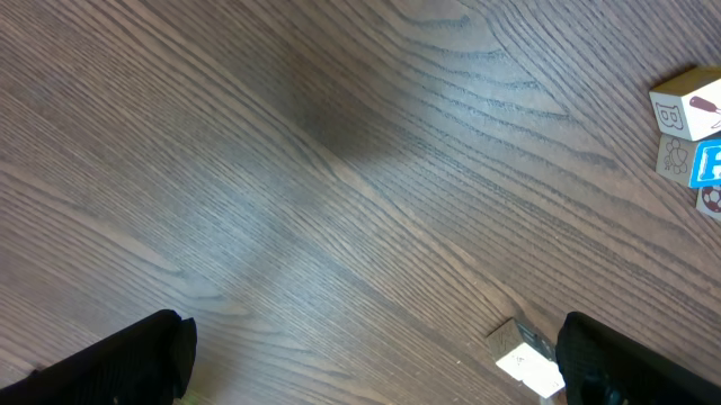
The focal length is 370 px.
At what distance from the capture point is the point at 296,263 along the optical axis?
0.975ft

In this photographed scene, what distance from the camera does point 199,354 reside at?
13.47 inches

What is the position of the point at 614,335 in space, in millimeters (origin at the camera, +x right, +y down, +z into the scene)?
(54, 28, 78)

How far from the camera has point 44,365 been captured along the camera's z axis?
14.08 inches

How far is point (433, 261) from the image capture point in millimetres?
290

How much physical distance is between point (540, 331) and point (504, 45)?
9.22 inches

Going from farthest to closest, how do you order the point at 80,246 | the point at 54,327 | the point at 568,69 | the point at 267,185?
the point at 54,327 → the point at 80,246 → the point at 267,185 → the point at 568,69

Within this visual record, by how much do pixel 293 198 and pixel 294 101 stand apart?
0.071 meters

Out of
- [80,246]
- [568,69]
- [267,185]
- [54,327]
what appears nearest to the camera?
[568,69]

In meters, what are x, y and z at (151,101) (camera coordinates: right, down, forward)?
(-0.146, -0.070, 0.251)

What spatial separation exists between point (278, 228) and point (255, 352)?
134 millimetres

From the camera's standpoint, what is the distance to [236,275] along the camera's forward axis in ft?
0.999

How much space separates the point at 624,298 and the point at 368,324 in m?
0.211

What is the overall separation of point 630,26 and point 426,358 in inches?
11.46

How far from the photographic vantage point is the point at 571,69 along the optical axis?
0.758 feet

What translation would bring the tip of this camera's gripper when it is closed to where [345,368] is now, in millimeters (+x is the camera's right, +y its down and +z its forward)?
(-15, 120, 245)

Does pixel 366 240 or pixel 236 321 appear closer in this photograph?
pixel 366 240

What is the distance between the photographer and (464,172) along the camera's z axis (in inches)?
10.27

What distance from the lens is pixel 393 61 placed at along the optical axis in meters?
0.234

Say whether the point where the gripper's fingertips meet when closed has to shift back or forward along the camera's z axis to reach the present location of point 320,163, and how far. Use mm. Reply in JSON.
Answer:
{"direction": "forward", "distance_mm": 168}

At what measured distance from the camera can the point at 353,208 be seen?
27.6cm

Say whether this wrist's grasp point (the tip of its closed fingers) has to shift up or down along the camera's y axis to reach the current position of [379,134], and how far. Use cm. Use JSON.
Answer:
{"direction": "up", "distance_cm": 8.1}

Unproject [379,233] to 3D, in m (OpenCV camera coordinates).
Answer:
(0.013, 0.023, 0.283)

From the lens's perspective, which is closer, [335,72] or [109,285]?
[335,72]

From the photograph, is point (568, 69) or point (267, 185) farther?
point (267, 185)

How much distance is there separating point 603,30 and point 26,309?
509mm

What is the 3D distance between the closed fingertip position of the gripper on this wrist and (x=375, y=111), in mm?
180
